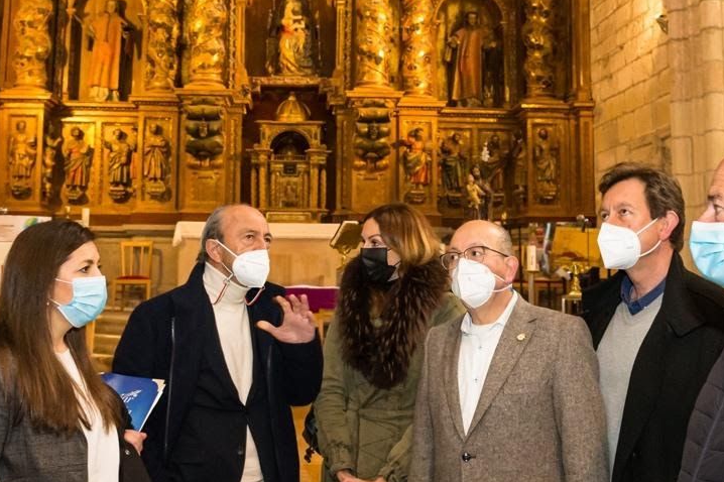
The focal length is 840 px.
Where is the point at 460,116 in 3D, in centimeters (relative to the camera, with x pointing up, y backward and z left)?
(207, -1385, -163)

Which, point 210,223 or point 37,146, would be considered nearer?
point 210,223

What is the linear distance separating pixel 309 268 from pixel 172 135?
4659 millimetres

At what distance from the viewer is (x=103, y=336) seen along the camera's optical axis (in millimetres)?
9556

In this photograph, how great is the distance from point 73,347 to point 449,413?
3.79 feet

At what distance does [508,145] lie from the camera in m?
13.8

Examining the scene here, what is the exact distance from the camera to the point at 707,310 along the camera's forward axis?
2482 mm

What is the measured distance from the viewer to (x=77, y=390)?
2.47 m

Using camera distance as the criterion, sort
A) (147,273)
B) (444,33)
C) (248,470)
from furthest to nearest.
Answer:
(444,33) > (147,273) > (248,470)

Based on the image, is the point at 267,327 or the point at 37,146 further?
the point at 37,146

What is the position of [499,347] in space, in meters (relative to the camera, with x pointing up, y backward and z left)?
(-0.32, -2.55, -0.42)

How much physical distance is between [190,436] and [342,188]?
35.1 ft

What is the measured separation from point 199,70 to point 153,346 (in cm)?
1066

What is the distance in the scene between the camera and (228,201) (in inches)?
523

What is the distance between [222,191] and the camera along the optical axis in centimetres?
1317

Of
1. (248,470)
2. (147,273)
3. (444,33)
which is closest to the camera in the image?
(248,470)

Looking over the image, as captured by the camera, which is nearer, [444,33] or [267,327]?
[267,327]

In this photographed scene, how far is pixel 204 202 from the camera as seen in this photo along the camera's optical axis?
13.1 meters

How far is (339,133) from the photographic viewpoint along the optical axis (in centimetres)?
1360

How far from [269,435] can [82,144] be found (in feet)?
37.0

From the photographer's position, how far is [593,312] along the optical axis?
2.89m

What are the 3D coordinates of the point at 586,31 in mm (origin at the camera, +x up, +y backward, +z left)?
(3365, -13318, -3610)

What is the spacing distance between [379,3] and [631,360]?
37.9 feet
